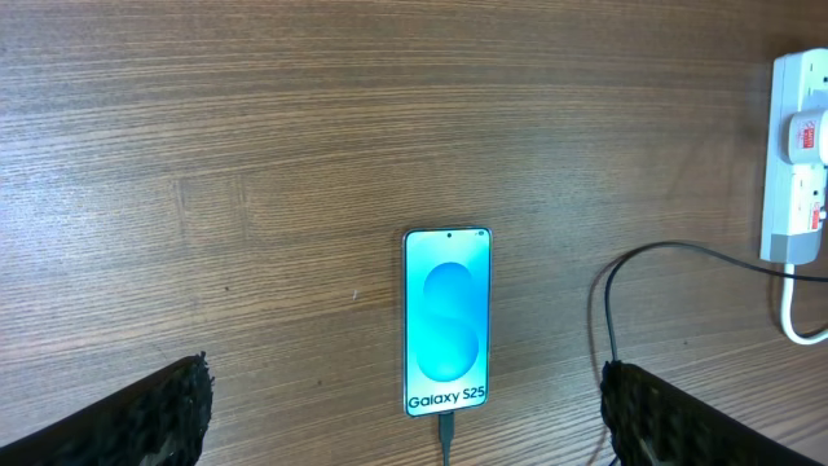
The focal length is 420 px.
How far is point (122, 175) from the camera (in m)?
0.250
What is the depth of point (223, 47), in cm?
25.9
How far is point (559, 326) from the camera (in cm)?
36.3
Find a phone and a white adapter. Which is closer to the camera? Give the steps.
Phone: pixel (446, 253), depth ≈ 31.2 cm
White adapter: pixel (797, 131), depth ≈ 38.2 cm
Depths: 31.2 < 38.2
Closer: phone
